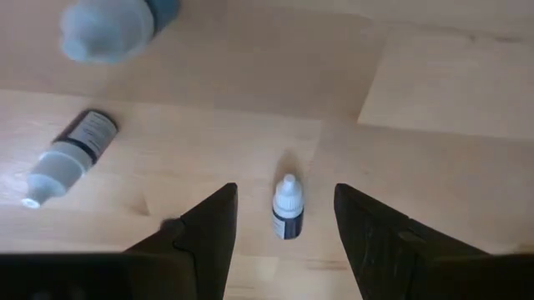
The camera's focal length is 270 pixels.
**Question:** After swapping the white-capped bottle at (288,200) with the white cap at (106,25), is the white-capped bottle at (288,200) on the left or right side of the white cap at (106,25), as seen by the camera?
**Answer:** left

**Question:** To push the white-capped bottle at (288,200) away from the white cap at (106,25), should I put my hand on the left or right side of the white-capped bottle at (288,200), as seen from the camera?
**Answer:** left

